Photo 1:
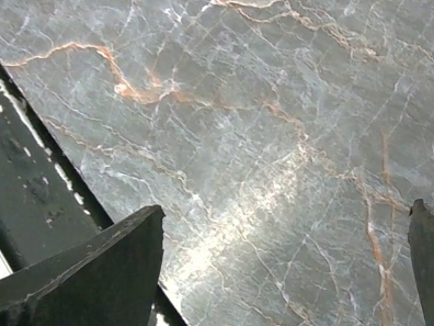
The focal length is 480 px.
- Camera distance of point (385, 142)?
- roughly 7.7 inches
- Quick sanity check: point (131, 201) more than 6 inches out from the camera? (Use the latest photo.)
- yes
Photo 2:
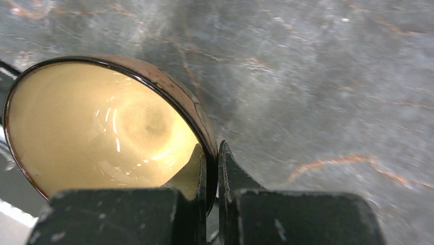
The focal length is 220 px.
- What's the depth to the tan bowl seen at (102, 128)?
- roughly 6.7 inches
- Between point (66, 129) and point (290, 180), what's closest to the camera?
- point (66, 129)
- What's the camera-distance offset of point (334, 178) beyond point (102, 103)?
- roughly 2.0 inches
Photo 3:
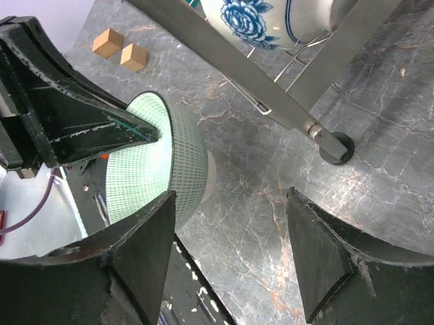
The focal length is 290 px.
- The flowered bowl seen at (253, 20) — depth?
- roughly 5.7 inches
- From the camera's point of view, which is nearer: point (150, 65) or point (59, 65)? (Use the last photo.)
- point (59, 65)
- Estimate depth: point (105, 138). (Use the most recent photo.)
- roughly 9.5 inches
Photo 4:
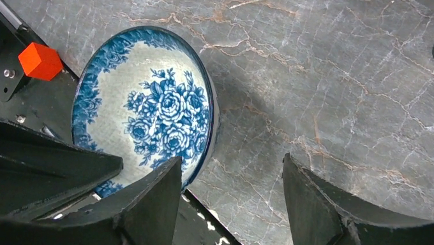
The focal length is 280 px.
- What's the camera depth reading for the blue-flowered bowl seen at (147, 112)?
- roughly 9.0 inches
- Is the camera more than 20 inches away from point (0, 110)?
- no
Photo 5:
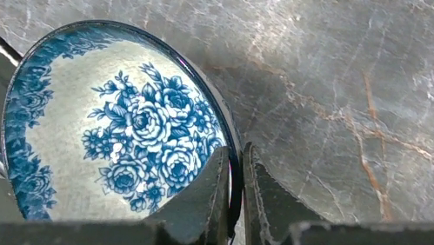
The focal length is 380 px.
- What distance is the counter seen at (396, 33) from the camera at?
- roughly 6.4 inches
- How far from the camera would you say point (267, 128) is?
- roughly 7.5 inches
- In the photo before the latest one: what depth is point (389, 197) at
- roughly 7.3 inches
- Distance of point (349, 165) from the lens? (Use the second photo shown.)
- roughly 8.2 inches
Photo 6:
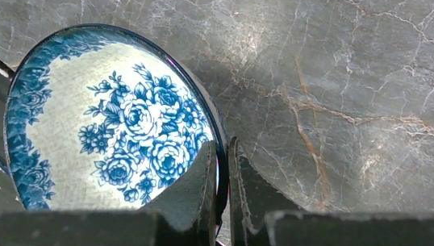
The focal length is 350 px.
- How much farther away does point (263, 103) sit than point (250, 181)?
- roughly 4.0 inches
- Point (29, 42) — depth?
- roughly 10.0 inches
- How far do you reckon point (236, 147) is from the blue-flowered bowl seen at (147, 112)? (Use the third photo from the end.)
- roughly 3.1 inches
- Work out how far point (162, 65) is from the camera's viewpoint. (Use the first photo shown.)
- roughly 9.7 inches
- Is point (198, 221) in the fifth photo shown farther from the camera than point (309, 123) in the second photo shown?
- no
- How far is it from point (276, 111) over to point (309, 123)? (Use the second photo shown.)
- roughly 1.3 inches
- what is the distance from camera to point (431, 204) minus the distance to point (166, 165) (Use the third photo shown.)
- roughly -3.6 inches
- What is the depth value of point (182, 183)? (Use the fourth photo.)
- roughly 7.0 inches
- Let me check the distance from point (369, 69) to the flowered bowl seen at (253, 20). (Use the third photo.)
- roughly 4.3 inches
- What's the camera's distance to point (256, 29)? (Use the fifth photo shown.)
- roughly 7.4 inches
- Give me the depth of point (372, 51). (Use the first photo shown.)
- roughly 8.2 inches
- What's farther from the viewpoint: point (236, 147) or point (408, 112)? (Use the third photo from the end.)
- point (236, 147)
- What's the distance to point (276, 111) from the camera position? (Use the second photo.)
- roughly 7.7 inches
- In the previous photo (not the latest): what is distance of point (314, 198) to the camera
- roughly 7.3 inches
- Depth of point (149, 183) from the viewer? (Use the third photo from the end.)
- roughly 4.1 inches
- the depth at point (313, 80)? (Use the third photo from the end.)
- roughly 8.3 inches
